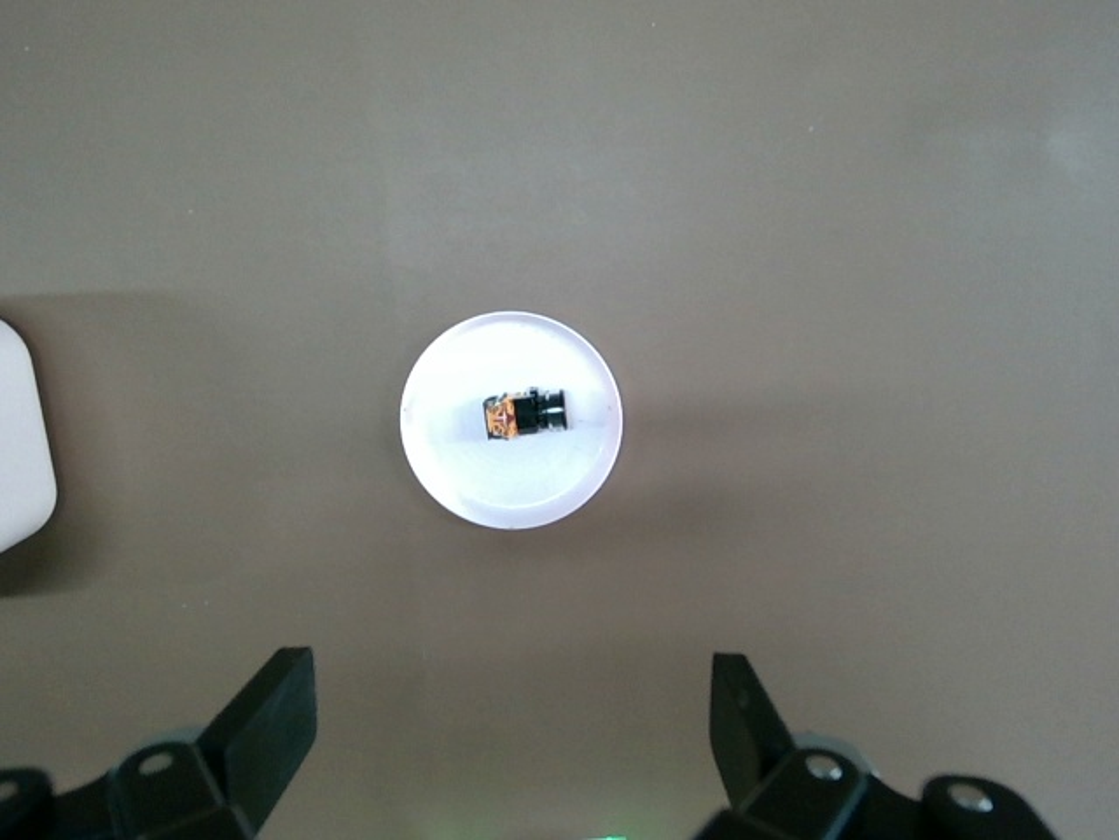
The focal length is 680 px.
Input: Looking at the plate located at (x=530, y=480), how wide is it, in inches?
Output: 7.3 inches
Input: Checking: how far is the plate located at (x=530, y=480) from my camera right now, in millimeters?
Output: 592 millimeters
